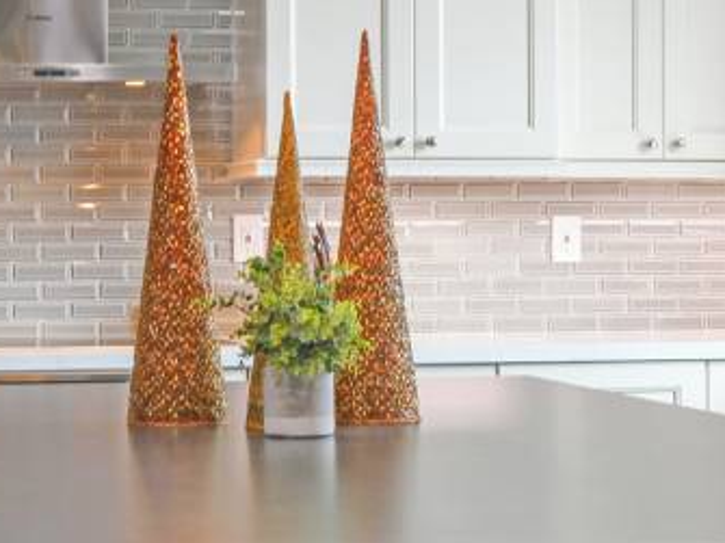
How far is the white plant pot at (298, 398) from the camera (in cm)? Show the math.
Endpoints: (262, 402), (336, 402)
Actual span ≈ 10.0 cm
Span in the image = 336 − 262 = 74 px
Focal length ≈ 2320 px
Distance from the camera = focal length × actual span ÷ span in the image = 2320 × 10.0 ÷ 74 = 313.5 cm
